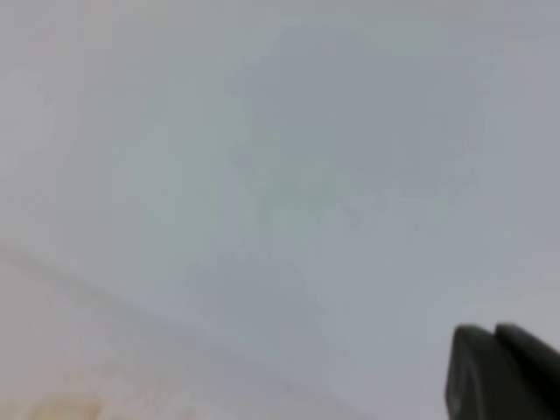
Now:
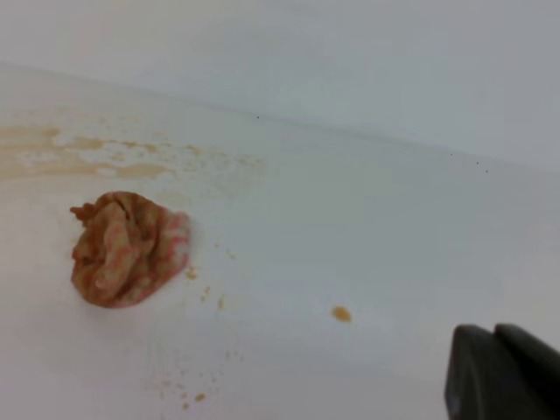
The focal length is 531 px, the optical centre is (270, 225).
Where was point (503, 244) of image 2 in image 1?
out of view
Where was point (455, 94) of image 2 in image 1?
out of view
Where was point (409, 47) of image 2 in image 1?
out of view
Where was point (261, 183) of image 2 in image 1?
out of view
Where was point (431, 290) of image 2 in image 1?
out of view
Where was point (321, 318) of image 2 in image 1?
out of view
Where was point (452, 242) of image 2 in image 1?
out of view
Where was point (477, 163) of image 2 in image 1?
out of view
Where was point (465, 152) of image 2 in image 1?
out of view
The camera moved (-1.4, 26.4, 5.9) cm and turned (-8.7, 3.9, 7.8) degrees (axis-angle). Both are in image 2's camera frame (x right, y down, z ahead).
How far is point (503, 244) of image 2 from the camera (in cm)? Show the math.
Same point in image 1: out of view, so can't triangulate
Depth: about 44.3 cm
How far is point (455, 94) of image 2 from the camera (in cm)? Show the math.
Same point in image 1: out of view, so can't triangulate
Depth: about 50.7 cm
